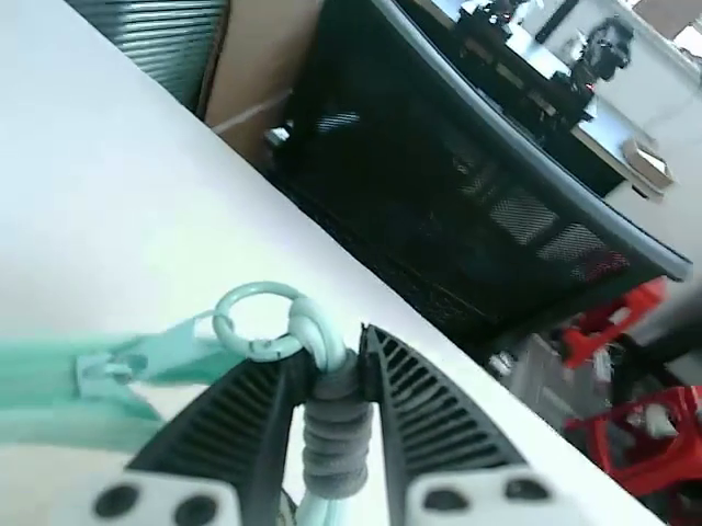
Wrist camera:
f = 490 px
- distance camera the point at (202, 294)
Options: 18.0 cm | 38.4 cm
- 38.4 cm
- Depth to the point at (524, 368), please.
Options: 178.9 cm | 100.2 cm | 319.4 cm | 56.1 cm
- 178.9 cm
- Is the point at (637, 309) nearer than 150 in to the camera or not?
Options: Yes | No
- Yes
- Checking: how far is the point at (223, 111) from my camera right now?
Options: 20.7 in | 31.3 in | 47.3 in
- 47.3 in
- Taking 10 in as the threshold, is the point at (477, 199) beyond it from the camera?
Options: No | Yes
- Yes
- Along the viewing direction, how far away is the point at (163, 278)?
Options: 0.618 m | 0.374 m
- 0.374 m
